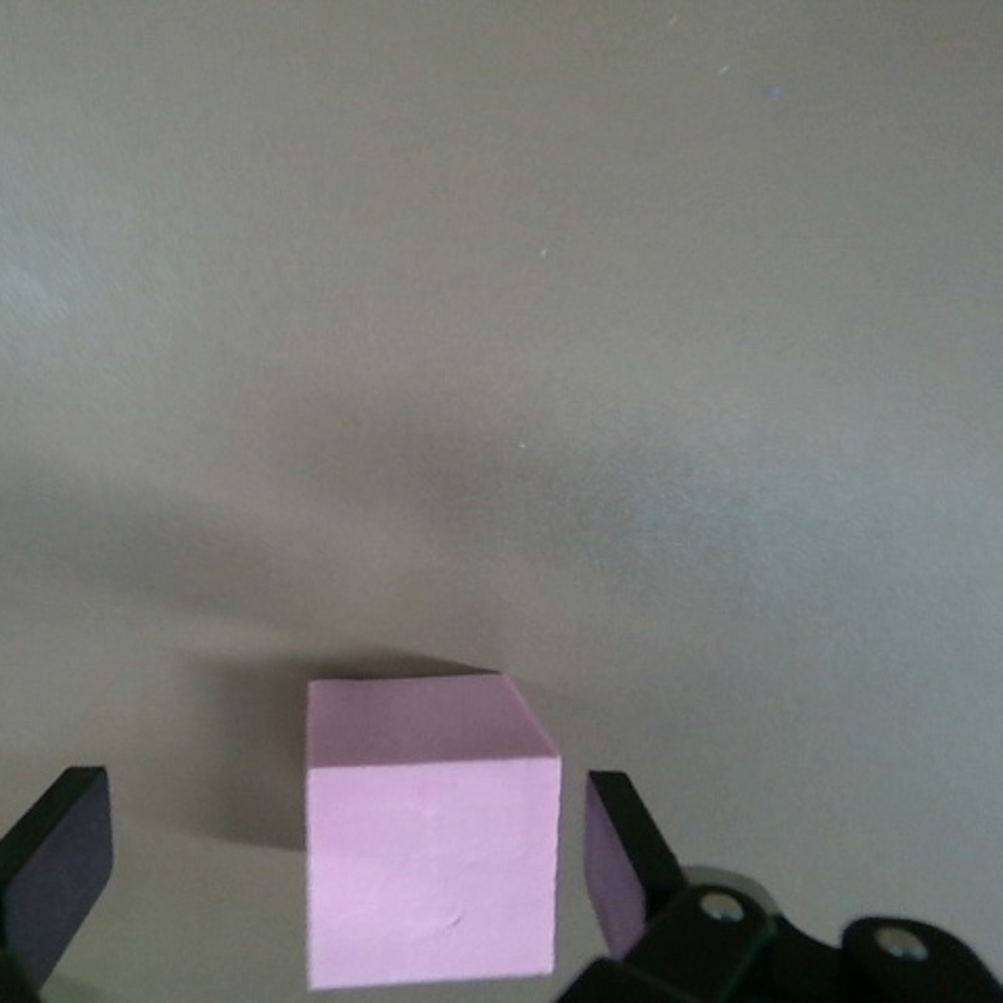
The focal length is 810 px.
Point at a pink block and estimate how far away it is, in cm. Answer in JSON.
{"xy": [429, 851], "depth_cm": 19.7}
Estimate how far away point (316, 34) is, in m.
0.22
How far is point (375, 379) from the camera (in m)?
0.24
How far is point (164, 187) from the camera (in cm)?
22.2
